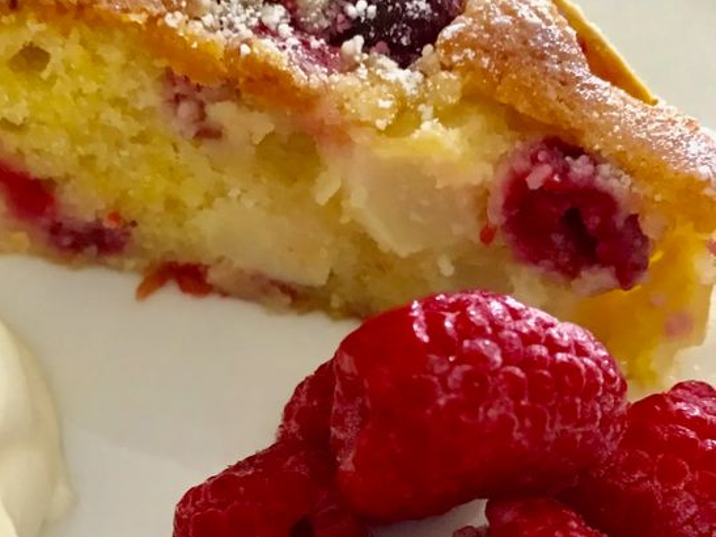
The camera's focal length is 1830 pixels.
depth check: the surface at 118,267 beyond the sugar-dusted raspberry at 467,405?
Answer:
yep
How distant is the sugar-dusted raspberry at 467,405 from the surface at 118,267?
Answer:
67 millimetres
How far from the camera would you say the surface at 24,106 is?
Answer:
217 millimetres
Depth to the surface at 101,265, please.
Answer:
230 millimetres
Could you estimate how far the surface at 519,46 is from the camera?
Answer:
203 millimetres
